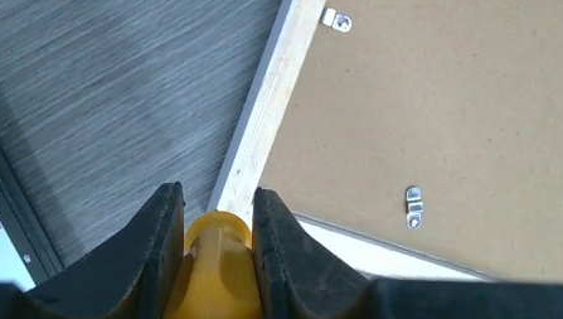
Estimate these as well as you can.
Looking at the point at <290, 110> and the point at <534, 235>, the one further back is the point at <534, 235>.
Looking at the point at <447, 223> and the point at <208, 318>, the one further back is the point at <447, 223>.
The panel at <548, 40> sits 11.5 inches from the camera.
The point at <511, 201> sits 12.1 inches from the camera.
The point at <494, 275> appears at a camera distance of 12.3 inches.
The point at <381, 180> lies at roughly 11.3 inches from the camera.
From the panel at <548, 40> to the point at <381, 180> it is 4.5 inches.
